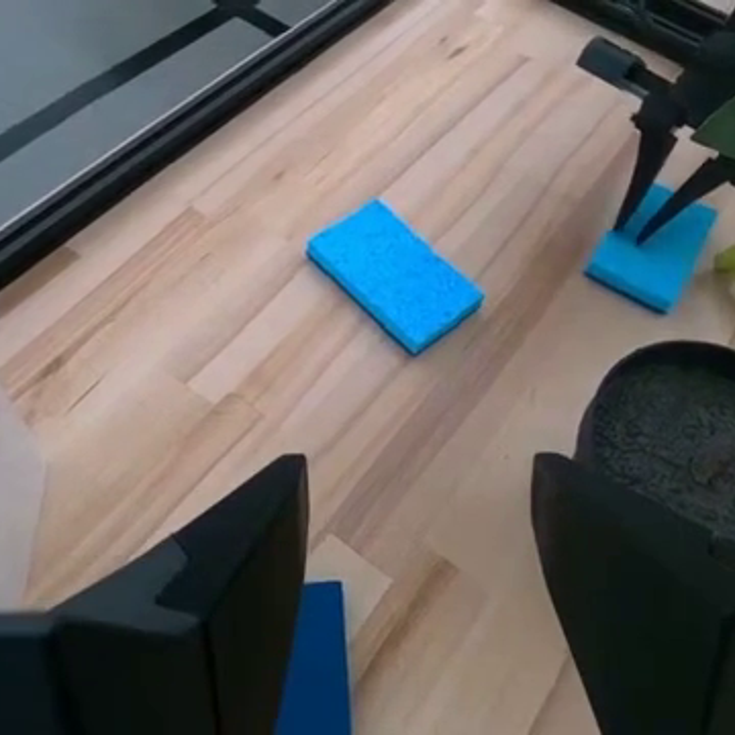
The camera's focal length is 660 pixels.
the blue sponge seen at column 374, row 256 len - 102 mm
